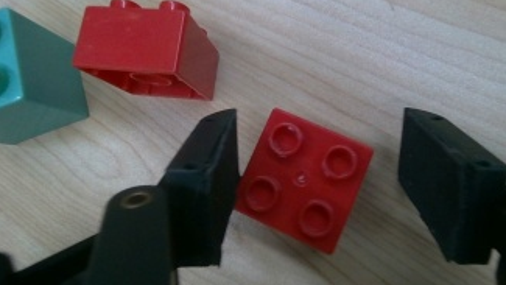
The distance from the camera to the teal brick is 4 inches.
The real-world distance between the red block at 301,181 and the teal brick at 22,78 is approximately 3 inches.
